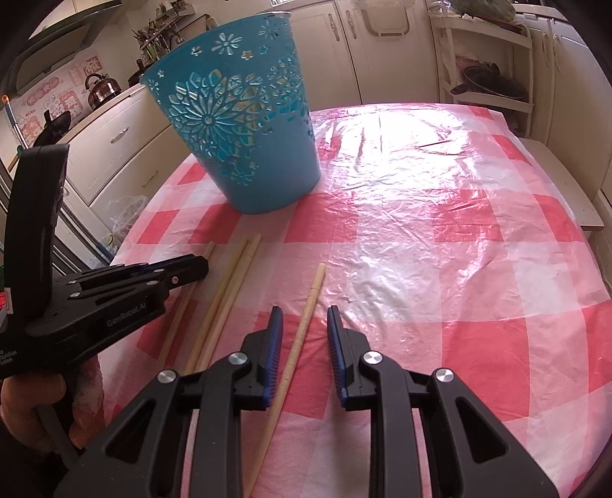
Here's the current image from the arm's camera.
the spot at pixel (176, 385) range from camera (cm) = 6.1
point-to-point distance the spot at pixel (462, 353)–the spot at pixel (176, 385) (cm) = 12.7
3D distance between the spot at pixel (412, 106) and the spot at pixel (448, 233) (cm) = 24.7
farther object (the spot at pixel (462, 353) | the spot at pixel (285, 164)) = spot at pixel (285, 164)
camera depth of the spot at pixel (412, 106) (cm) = 26.8
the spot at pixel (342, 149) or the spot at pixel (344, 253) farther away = spot at pixel (342, 149)
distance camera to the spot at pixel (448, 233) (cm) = 14.0
